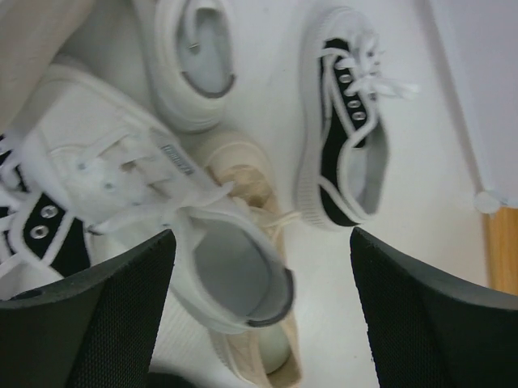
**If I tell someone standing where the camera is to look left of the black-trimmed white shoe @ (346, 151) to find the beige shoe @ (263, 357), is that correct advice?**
Yes.

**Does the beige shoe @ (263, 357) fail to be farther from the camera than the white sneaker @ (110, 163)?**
No.

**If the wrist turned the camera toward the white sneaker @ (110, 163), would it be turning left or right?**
Left.

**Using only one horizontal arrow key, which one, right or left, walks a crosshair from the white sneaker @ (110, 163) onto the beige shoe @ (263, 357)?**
Right.

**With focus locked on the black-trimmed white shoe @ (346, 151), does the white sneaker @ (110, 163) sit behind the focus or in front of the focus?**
In front of the focus.

